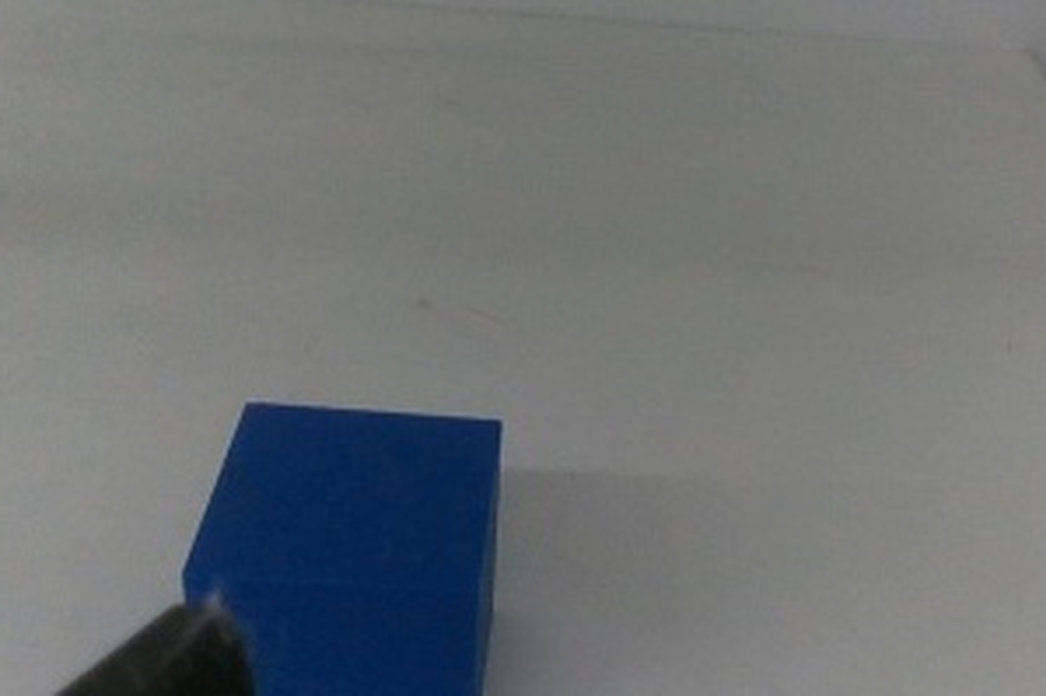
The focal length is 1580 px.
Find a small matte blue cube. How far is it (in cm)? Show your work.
Location: (348, 589)
Opposite edges: (182, 586), (493, 608)
Size in the image = sqrt((493 - 182)**2 + (608 - 586)**2) = 312 px
Physical size ~ 5.3 cm
Distance = focal length * physical size / size in the image = 1580 * 5.3 / 312 = 26.8 cm
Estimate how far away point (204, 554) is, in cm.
27.2
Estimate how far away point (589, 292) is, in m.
0.462
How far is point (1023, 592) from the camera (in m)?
0.361
